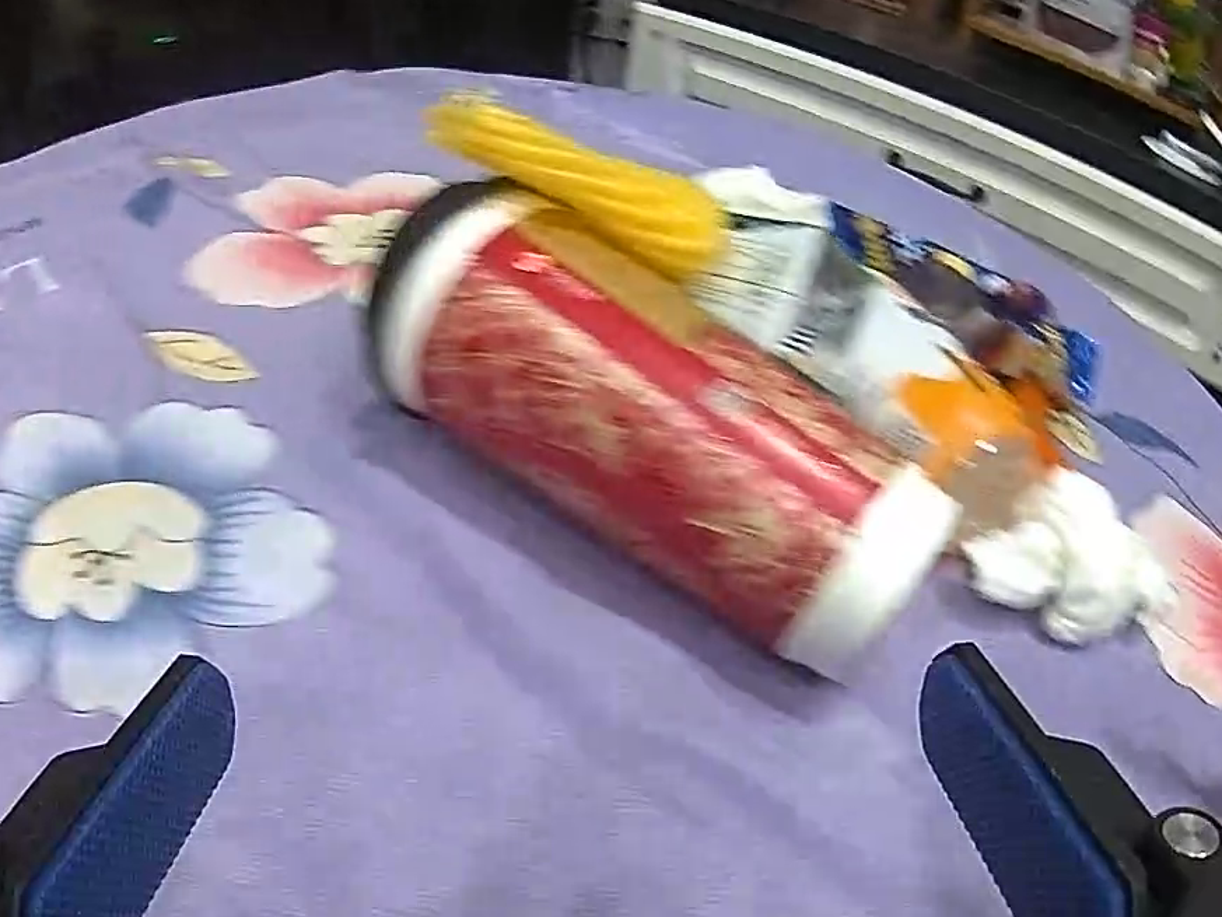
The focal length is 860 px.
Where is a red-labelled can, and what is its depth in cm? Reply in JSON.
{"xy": [507, 324], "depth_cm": 23.7}
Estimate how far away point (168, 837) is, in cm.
8.7
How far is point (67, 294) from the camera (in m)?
0.335
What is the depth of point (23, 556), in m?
0.226
